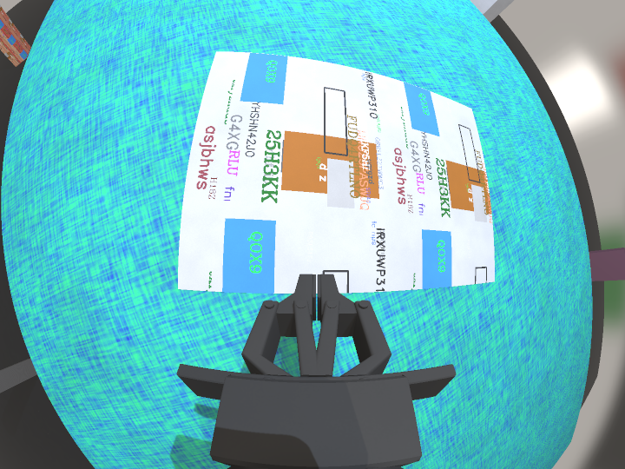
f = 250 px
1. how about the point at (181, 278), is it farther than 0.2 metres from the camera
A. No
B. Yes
A. No
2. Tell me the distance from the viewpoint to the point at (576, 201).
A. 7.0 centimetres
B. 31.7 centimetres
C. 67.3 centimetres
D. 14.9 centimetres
B. 31.7 centimetres
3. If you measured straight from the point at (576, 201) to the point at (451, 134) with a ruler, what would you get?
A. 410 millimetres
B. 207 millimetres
A. 410 millimetres
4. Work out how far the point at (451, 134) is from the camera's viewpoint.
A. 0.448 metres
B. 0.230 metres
B. 0.230 metres
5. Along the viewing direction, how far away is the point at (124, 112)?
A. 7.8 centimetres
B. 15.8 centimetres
B. 15.8 centimetres
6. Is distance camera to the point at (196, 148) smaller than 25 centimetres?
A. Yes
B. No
A. Yes
